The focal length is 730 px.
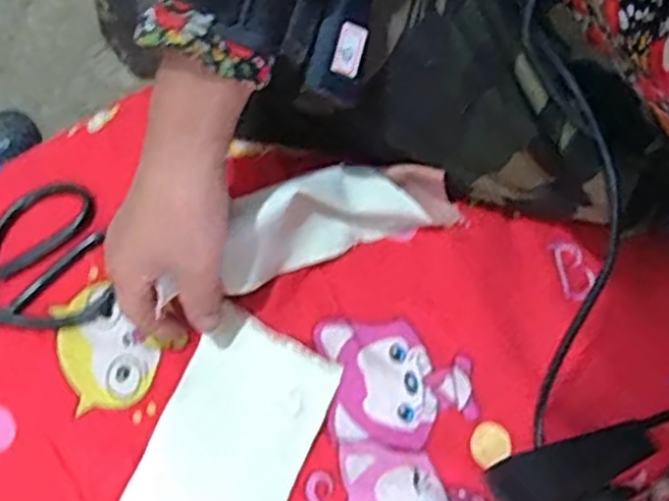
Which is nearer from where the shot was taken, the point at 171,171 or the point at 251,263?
the point at 171,171

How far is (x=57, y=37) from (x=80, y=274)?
0.710 meters

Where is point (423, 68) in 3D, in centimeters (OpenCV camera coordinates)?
(4.8, -9.8, 39.8)

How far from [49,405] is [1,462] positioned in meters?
0.042

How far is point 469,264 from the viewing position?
0.453 meters

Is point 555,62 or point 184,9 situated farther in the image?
point 555,62

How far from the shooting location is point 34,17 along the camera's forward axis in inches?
41.16

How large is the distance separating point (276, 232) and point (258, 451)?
0.420 feet

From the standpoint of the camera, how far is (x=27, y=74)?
102.5 cm

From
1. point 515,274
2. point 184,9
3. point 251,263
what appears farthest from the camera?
point 515,274

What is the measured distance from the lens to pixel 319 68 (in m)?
0.362

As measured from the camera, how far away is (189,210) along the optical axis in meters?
0.352

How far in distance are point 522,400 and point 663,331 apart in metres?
0.097

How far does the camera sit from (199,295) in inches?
15.27

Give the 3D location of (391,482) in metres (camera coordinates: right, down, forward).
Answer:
(0.032, 0.133, 0.422)

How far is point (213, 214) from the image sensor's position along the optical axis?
1.190 feet

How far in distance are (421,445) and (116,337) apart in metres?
0.193

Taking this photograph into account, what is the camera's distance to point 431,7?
391 millimetres

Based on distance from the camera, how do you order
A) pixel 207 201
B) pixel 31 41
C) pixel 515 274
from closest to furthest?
pixel 207 201 < pixel 515 274 < pixel 31 41

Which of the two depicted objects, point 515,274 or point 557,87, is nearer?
point 557,87

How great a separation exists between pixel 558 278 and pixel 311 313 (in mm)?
150

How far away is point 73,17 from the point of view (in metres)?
1.042

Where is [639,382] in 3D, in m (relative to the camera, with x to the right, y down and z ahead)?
(0.175, 0.076, 0.432)
